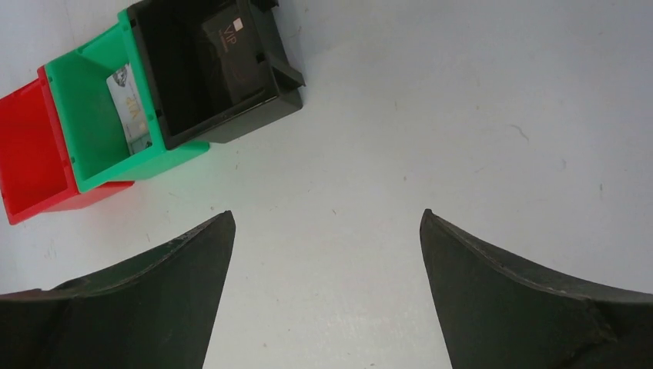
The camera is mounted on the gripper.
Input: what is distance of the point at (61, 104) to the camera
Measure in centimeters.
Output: 33.9 centimeters
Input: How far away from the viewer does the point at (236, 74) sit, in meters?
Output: 0.337 meters
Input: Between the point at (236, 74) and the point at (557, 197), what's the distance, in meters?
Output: 0.314 meters
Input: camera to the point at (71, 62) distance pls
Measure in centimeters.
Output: 35.9 centimeters
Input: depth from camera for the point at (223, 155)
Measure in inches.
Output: 14.5 inches
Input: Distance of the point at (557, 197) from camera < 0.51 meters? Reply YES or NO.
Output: YES
